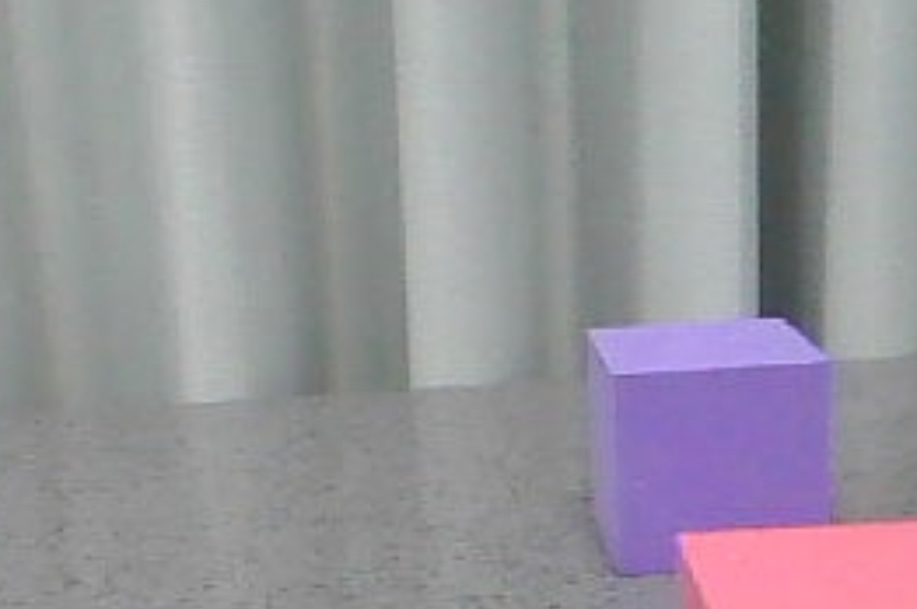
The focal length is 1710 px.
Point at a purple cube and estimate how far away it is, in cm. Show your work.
Position in the image: (715, 411)
Edges: (596, 451), (830, 438)
Apparent size = √((830 − 596)² + (451 − 438)²) = 234 px
Real size ≈ 6.5 cm
Distance from the camera = focal length × real size ÷ apparent size = 1710 × 6.5 ÷ 234 = 47.5 cm
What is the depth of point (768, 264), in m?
0.735
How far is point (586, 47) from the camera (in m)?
0.701
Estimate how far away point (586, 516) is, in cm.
54.0
